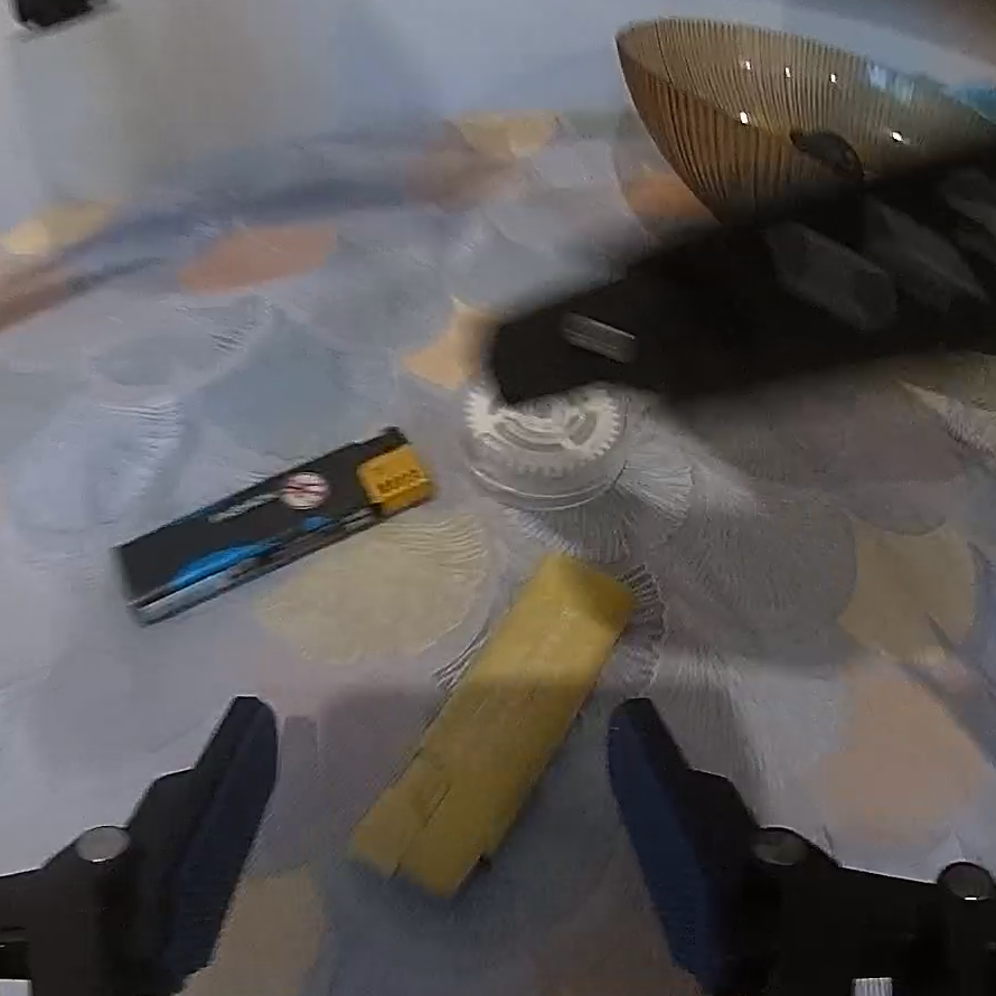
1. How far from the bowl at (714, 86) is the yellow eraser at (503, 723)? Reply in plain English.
The segment joining the yellow eraser at (503, 723) and the bowl at (714, 86) has a length of 0.336 metres.
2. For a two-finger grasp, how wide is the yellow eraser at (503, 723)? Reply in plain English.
The physical width of the yellow eraser at (503, 723) comes out to 0.023 metres.
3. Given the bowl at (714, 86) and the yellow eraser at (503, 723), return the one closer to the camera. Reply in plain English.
In the depth comparison of the bowl at (714, 86) and the yellow eraser at (503, 723), the closer one is the yellow eraser.
